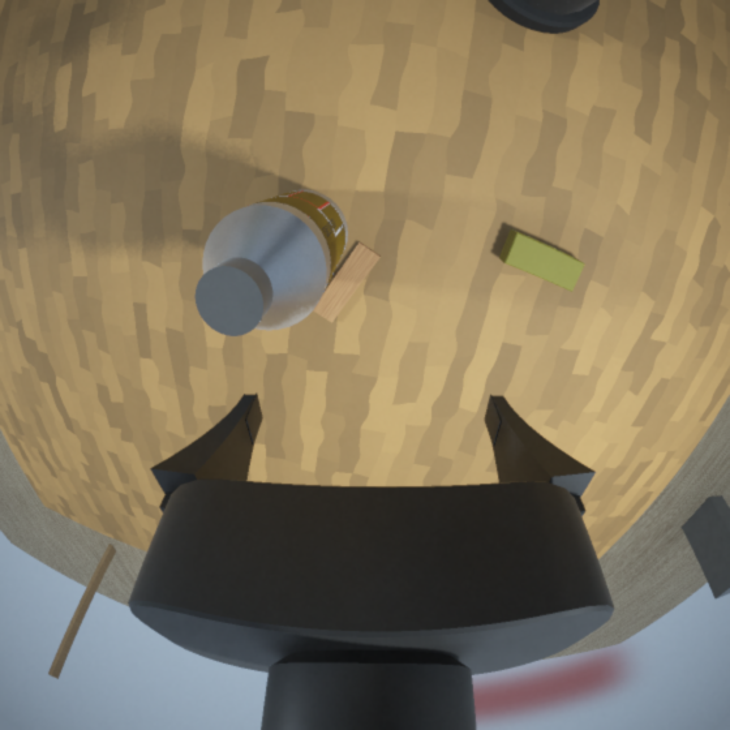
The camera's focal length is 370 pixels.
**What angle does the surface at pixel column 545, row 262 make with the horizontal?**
0°

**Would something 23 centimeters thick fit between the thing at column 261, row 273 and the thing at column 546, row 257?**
No

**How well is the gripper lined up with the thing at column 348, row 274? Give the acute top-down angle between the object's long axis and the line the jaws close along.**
55°

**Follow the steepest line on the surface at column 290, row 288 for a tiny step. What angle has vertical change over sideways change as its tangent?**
54°

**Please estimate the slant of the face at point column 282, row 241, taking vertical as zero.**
36°

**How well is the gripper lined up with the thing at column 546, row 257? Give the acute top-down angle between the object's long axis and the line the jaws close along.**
16°

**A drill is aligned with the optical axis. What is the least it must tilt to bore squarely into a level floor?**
31°

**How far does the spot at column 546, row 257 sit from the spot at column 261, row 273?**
20 centimeters

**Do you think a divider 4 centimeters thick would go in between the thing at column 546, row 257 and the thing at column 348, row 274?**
Yes

